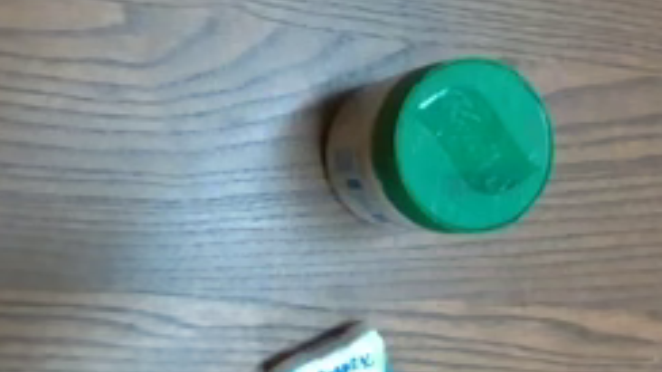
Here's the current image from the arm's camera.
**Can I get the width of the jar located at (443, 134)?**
6.1cm.

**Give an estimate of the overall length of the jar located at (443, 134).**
9.3cm.

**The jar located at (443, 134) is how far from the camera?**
32.1cm.

